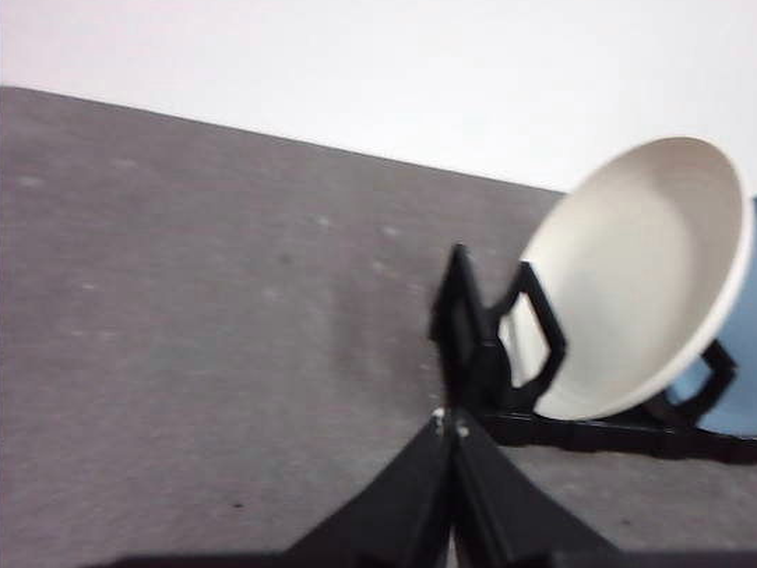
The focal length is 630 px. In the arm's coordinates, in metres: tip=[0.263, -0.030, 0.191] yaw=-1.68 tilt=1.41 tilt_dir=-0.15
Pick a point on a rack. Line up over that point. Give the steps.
Rack: pixel (483, 352)
Where the gripper would land: below the image
Offset right in the image ≈ 0.046 m
Offset up in the image ≈ 0.196 m
Image right, in the arm's axes = (cos(yaw), sin(yaw)) = (cos(-1.68), sin(-1.68)) = (-0.109, -0.994)
Image up, in the arm's axes = (-sin(yaw), cos(yaw)) = (0.994, -0.109)
Move = offset right * image right + offset up * image up = 0.046 * (-0.109, -0.994) + 0.196 * (0.994, -0.109) = (0.190, -0.067) m
Target = tip + move = (0.263, -0.030) + (0.190, -0.067) = (0.453, -0.097) m
Length of the move = sqrt(0.190^2 + (-0.067)^2) = 0.201 m
Already lined up (within 0.02 m)? 0.201 >= 0.02, so no
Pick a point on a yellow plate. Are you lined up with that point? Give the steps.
Yellow plate: pixel (637, 274)
Where the gripper would land: below the image
Offset right in the image ≈ 0.147 m
Offset up in the image ≈ 0.281 m
Image right, in the arm's axes = (cos(yaw), sin(yaw)) = (cos(-1.68), sin(-1.68)) = (-0.109, -0.994)
Image up, in the arm's axes = (-sin(yaw), cos(yaw)) = (0.994, -0.109)
Move = offset right * image right + offset up * image up = 0.147 * (-0.109, -0.994) + 0.281 * (0.994, -0.109) = (0.263, -0.177) m
Target = tip + move = (0.263, -0.030) + (0.263, -0.177) = (0.526, -0.207) m
Length of the move = sqrt(0.263^2 + (-0.177)^2) = 0.317 m
Lined up (within 0.02 m)? 0.317 >= 0.02, so no
